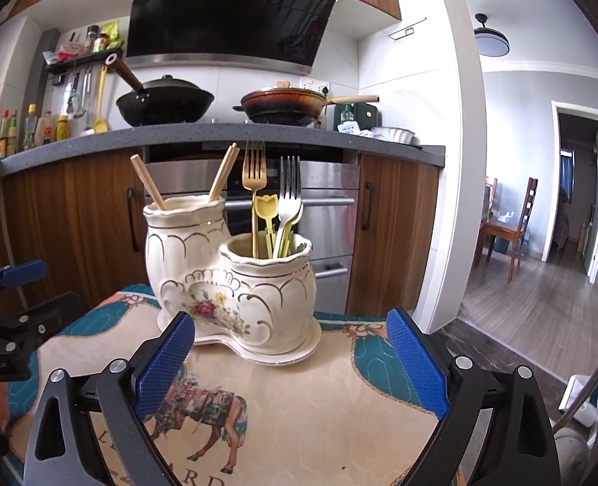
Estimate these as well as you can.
depth to point (360, 174):
729 mm.
depth reading for point (241, 377):
208 mm.
point (109, 206) depth from viewpoint:
456 mm.
point (462, 201) ↔ point (241, 377) distance:
1010 mm.
point (391, 199) distance from lens:
811 mm.
depth reading for point (207, 394):
183 mm.
